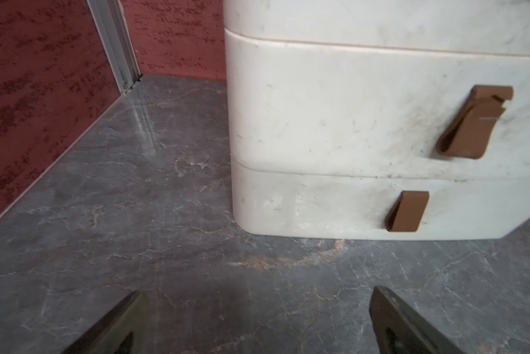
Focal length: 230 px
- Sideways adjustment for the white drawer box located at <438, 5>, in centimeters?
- 7.3 centimeters right
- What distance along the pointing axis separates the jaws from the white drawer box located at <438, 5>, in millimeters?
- 50 millimeters
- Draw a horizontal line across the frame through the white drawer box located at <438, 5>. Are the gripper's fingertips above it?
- no
